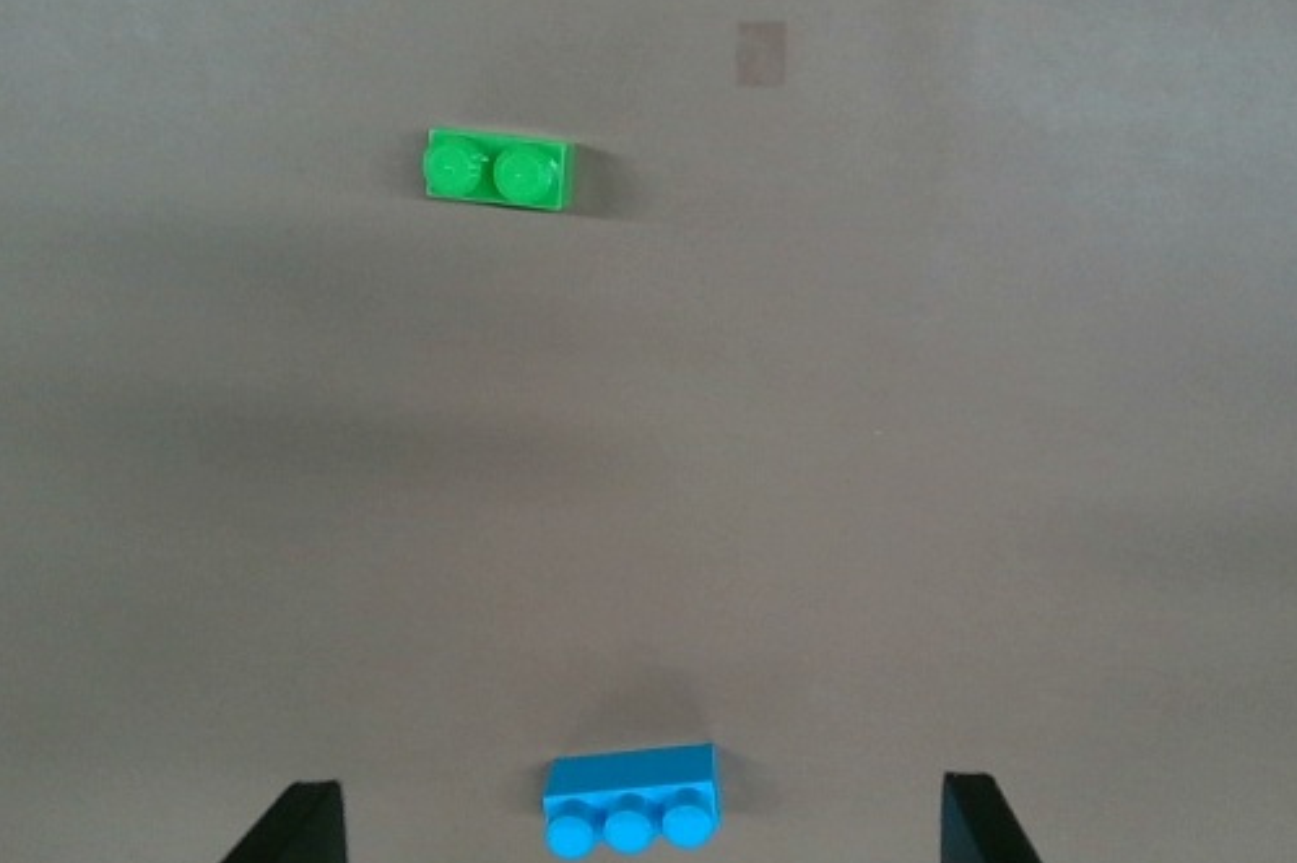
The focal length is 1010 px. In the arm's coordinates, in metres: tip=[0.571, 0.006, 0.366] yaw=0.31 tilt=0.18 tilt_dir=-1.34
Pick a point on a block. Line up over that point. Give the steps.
Block: at (627, 799)
Where the gripper would land: (701, 342)
Gap right in the picture ≈ -0.045 m
Gap up in the picture ≈ -0.246 m
Picture right, in the arm's axes = (cos(yaw), sin(yaw)) = (cos(0.31), sin(0.31)) = (0.952, 0.305)
Picture up, in the arm's axes = (-sin(yaw), cos(yaw)) = (-0.305, 0.952)
Move = gap right × picture right + gap up × picture up = -0.045 × (0.952, 0.305) + (-0.246) × (-0.305, 0.952) = (0.032, -0.248) m
New position = tip + move = (0.571, 0.006) + (0.032, -0.248) = (0.603, -0.242) m
Distance to move = √(0.032² + (-0.248)²) = 0.250 m
Lined up already (within 0.02 m)? 0.250 ≥ 0.02, so no
